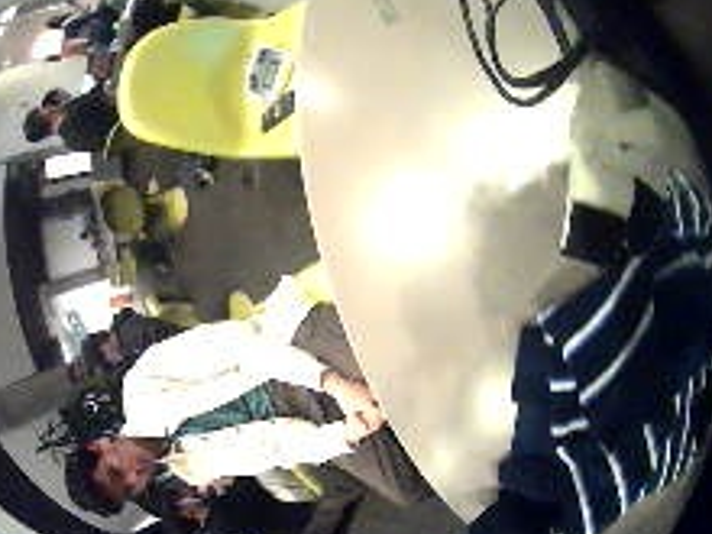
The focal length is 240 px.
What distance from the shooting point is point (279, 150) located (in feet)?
2.127

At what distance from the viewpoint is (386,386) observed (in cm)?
22.2

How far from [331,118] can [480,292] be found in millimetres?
187

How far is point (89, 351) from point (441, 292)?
1.692 m

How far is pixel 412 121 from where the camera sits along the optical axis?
0.173 metres

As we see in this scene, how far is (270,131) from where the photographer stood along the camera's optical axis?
692 millimetres

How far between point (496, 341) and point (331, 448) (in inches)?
22.04

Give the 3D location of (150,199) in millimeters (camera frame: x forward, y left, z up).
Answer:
(1954, 2072, 824)

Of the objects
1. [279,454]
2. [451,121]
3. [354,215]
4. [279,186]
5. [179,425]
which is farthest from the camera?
[279,186]

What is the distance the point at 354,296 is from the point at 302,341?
399 mm

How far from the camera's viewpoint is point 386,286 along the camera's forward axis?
0.208 metres

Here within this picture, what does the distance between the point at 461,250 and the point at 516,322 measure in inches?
2.46

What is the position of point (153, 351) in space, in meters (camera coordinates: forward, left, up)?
(0.484, 0.545, -0.216)

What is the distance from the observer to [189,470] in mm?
423

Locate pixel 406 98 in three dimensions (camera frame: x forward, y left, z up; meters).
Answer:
(0.170, -0.043, 0.128)

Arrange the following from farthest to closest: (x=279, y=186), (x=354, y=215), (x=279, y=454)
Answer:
(x=279, y=186)
(x=279, y=454)
(x=354, y=215)

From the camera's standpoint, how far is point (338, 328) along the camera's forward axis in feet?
1.843

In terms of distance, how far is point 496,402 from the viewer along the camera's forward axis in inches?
6.54

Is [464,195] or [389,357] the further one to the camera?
[389,357]

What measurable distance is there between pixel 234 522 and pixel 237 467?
0.728 metres

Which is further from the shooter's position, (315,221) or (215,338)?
(215,338)

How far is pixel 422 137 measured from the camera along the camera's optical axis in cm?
17.2

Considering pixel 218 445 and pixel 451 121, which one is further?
pixel 218 445
